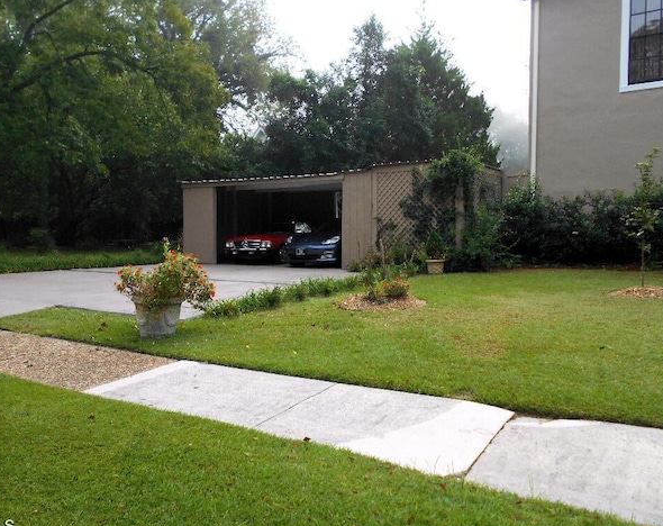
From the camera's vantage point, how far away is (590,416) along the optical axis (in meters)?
3.54

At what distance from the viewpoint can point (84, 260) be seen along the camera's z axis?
16532mm

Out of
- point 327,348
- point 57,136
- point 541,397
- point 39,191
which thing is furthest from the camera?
point 39,191

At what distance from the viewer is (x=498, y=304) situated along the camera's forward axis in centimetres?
738

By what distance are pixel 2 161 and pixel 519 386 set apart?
18.2m

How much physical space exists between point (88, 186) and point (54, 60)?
690 centimetres

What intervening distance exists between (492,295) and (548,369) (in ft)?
12.8

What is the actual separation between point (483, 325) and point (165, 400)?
3.54m

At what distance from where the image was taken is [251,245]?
1710 cm

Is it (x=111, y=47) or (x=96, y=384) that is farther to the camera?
(x=111, y=47)

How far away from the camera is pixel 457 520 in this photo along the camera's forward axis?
7.54 ft

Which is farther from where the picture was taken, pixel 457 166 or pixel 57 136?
pixel 57 136

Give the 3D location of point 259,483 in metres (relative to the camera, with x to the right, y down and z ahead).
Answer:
(-0.36, 1.09, 2.64)

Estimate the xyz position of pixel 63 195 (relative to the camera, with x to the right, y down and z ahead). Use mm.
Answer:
(-11167, -2833, 22372)

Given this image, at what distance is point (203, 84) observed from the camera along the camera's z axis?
19024mm

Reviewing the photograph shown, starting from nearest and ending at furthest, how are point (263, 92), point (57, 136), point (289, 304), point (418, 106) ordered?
point (289, 304) < point (57, 136) < point (418, 106) < point (263, 92)

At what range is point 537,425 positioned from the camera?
3482mm

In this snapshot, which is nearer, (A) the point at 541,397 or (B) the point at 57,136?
(A) the point at 541,397

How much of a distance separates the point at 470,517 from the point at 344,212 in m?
12.5

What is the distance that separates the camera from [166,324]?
241 inches

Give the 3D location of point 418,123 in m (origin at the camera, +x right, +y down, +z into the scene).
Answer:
(3.99, -6.42, 24.70)

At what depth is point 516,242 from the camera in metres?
12.2

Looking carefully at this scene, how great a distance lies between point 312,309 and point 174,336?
197cm
